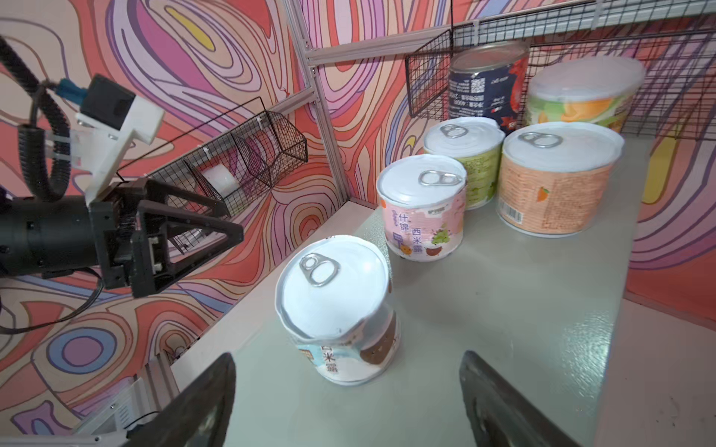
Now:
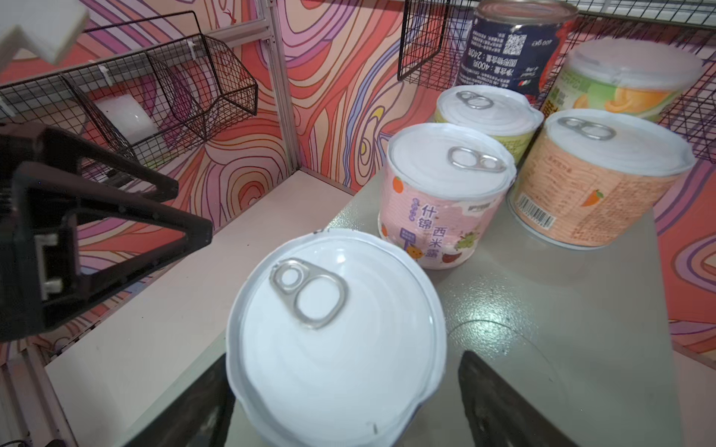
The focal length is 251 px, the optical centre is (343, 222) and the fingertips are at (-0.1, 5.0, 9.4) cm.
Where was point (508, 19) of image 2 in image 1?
[469, 70]
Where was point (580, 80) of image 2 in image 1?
[537, 101]
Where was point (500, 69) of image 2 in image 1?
[473, 104]
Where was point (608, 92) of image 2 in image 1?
[559, 107]
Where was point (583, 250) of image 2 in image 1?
[556, 237]
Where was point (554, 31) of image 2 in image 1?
[507, 70]
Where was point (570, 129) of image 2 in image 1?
[525, 142]
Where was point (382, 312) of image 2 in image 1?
[354, 273]
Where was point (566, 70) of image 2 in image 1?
[529, 94]
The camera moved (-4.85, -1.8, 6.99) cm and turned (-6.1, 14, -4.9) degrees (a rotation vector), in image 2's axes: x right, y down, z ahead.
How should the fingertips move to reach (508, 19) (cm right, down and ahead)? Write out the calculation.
In image 1: (469, 70)
Lens distortion: small
Corrected for the turn = (469, 70) rotated by (6.1, -14, 4.9) degrees = (418, 57)
Disparity in x = 418 - 508 = -90 px
Pixels from centre = 418 - 343 = 75 px
Depth = (focal length · move right - pixels from centre · move ahead) / disparity = (251 · (-4.85) - 75 · 6.99) / (-90) = (-1217.35 - 524.25) / (-90) = -1741.6 / (-90) = 19.4 cm
Right of the camera ≈ 12.9 cm
Down from the camera ≈ -14.8 cm
Offset = (right, down, depth) - fingertips = (12.9, -14.8, 19.4) - (-0.1, 5.0, 9.4) = (13.0, -19.8, 10.0) cm
Between the fingers? no
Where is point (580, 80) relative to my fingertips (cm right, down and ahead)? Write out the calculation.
In image 1: (537, 101)
Lens distortion: small
Corrected for the turn = (537, 101) rotated by (6.1, -14, 4.9) degrees = (469, 100)
Disparity in x = 469 - 580 = -111 px
Pixels from centre = 469 - 343 = 126 px
Depth = (focal length · move right - pixels from centre · move ahead) / disparity = (251 · (-4.85) - 126 · 6.99) / (-111) = (-1217.35 - 880.74) / (-111) = -2098.09 / (-111) = 18.9 cm
Right of the camera ≈ 17.9 cm
Down from the camera ≈ -10.1 cm
Offset = (right, down, depth) - fingertips = (17.9, -10.1, 18.9) - (-0.1, 5.0, 9.4) = (18.0, -15.1, 9.5) cm
Between the fingers? no
